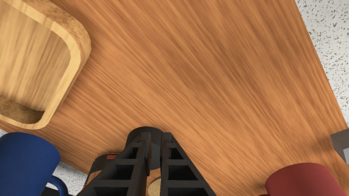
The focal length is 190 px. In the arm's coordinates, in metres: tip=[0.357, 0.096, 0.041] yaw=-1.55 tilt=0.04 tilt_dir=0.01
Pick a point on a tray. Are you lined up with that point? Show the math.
Tray: pixel (37, 60)
Spot straight below the gripper: (162, 79)
Gap right in the picture ≈ -0.112 m
Gap up in the picture ≈ 0.019 m
Picture right, in the arm's axes = (cos(yaw), sin(yaw)) = (cos(-1.55), sin(-1.55)) = (0.021, -1.000)
Picture up, in the arm's axes = (-sin(yaw), cos(yaw)) = (1.000, 0.021)
Move = gap right × picture right + gap up × picture up = -0.112 × (0.021, -1.000) + 0.019 × (1.000, 0.021) = (0.017, 0.112) m
Goal = tip + move = (0.357, 0.096) + (0.017, 0.112) = (0.374, 0.208) m
Length of the move = √(0.017² + 0.112²) = 0.113 m
Lined up (within 0.02 m)? 0.113 ≥ 0.02, so no
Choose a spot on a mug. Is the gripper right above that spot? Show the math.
Mug: pixel (28, 165)
Spot straight below the gripper: (162, 79)
Gap right in the picture ≈ -0.147 m
Gap up in the picture ≈ -0.091 m
Picture right, in the arm's axes = (cos(yaw), sin(yaw)) = (cos(-1.55), sin(-1.55)) = (0.021, -1.000)
Picture up, in the arm's axes = (-sin(yaw), cos(yaw)) = (1.000, 0.021)
Move = gap right × picture right + gap up × picture up = -0.147 × (0.021, -1.000) + (-0.091) × (1.000, 0.021) = (-0.094, 0.145) m
Goal = tip + move = (0.357, 0.096) + (-0.094, 0.145) = (0.263, 0.241) m
Length of the move = √((-0.094)² + 0.145²) = 0.173 m
Lined up (within 0.02 m)? 0.173 ≥ 0.02, so no
